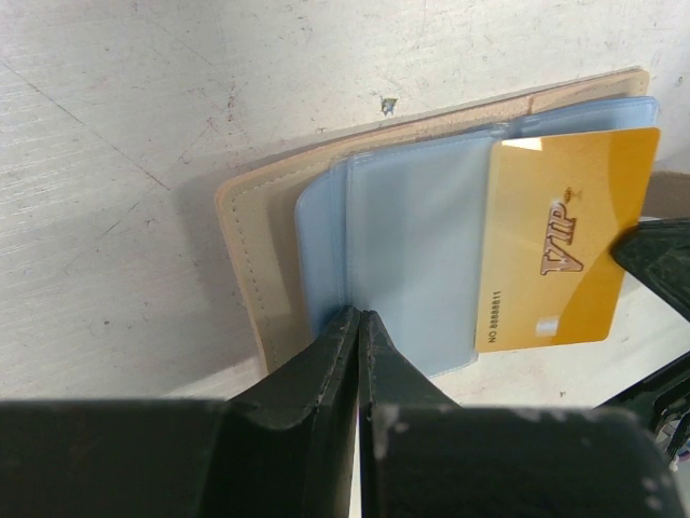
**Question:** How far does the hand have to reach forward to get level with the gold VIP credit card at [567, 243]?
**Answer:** around 27 millimetres

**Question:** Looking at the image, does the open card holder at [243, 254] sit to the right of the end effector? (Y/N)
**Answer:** N

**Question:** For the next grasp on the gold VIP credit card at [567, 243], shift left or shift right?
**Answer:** right

